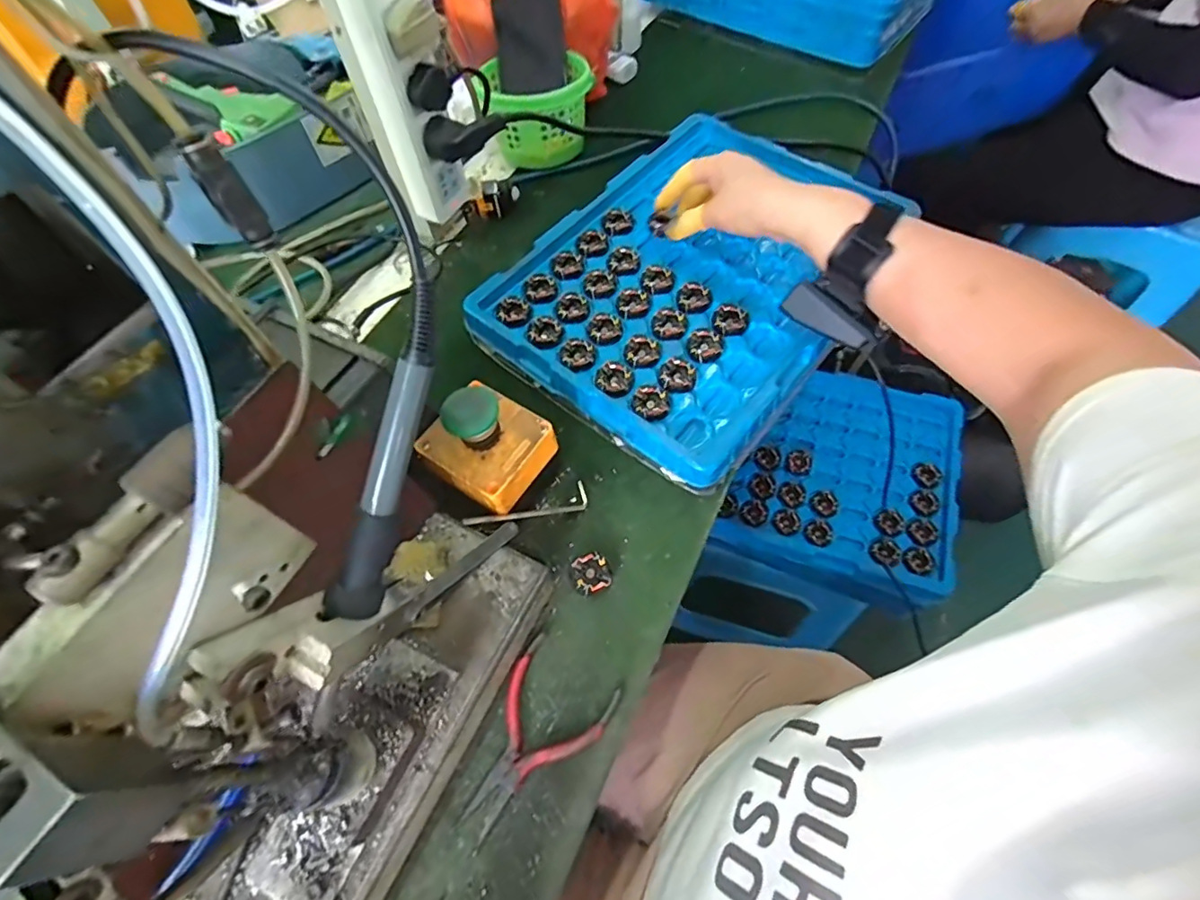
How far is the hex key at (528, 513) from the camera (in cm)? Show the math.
Edge pixels: (464, 525), (584, 485)
Physical span across the view: about 9.5 cm
Span in pixels = sqrt((584 - 464)^2 + (525 - 485)^2) = 126 px
Focal length: about 540 px
Distance from the camera = focal length * physical span / span in pixels = 540 * 9.5 / 126 = 40.7 cm
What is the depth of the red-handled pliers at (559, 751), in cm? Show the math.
Edge pixels: (541, 635), (474, 852)
Physical span across the view: about 14.6 cm
Span in pixels = sqrt((541 - 474)^2 + (852 - 635)^2) = 227 px
Distance from the camera = focal length * physical span / span in pixels = 540 * 14.6 / 227 = 34.7 cm
